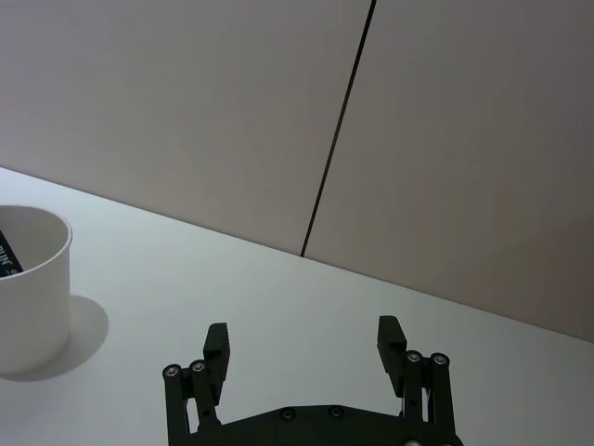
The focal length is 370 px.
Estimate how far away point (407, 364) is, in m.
0.146
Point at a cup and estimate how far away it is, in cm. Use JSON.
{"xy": [31, 287], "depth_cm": 24.3}
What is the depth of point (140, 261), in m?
0.424
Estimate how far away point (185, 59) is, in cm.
38.7
